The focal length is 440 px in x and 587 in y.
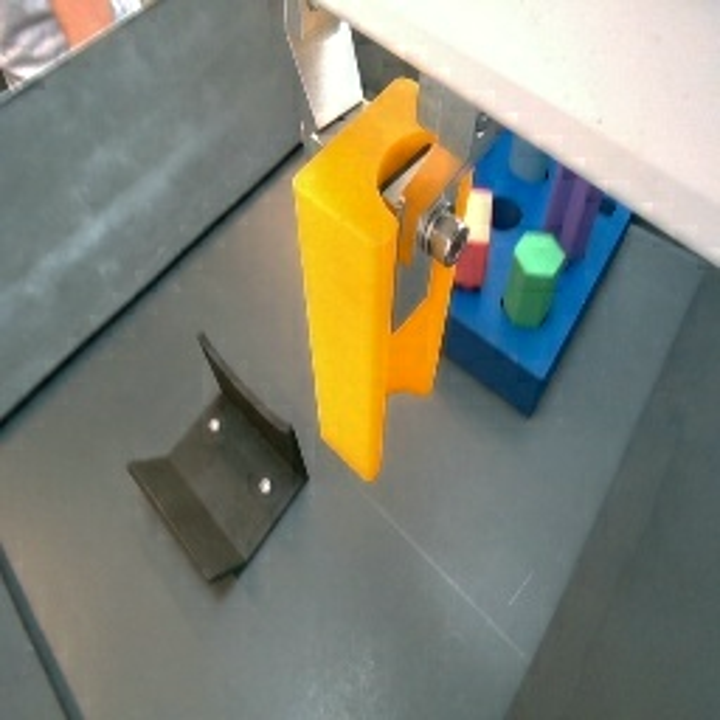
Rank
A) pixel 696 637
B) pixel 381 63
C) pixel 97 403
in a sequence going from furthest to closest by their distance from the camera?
pixel 381 63, pixel 97 403, pixel 696 637

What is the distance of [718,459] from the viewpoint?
31.7 cm

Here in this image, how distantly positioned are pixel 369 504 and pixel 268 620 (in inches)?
4.31

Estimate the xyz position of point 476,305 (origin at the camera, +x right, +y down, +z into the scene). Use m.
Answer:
(0.118, -0.039, 0.413)

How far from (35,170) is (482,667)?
22.93 inches

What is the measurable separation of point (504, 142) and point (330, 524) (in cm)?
38.8

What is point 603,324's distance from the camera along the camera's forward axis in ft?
1.48

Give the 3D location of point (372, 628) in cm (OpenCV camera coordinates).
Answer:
(1.6, 15.8, 34.3)

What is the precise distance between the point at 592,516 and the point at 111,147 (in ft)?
1.94

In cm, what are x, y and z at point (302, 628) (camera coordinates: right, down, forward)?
(-3.9, 16.1, 34.8)

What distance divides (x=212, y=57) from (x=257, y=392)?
14.30 inches

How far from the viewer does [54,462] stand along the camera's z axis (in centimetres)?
43.8

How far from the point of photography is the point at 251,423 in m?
0.42

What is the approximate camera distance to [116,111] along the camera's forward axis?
52.7 centimetres

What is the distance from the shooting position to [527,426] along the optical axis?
408mm

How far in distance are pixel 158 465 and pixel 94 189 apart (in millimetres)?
275

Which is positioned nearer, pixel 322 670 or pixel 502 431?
pixel 322 670

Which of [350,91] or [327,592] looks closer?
[350,91]

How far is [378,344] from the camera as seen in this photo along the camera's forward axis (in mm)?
137

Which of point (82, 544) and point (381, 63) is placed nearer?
point (82, 544)

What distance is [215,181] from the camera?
0.57 meters

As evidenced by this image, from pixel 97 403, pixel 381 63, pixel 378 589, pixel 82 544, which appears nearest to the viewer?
pixel 378 589

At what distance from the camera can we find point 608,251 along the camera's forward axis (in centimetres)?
42.6
